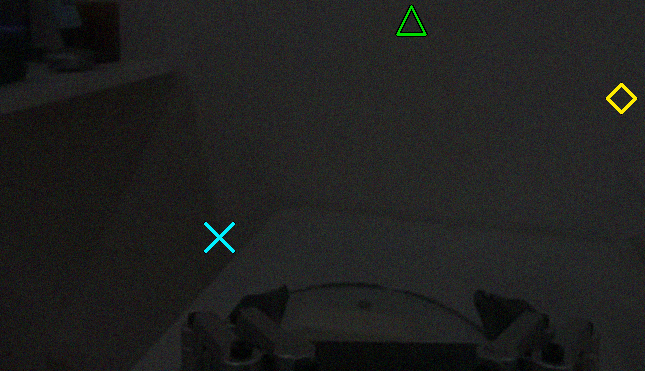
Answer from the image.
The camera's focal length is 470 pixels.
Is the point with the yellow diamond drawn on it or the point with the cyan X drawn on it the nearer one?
Looks like the point with the yellow diamond drawn on it.
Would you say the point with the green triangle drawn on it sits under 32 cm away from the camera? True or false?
False
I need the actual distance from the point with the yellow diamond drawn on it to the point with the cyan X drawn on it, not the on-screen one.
It comes to 62.2 cm.
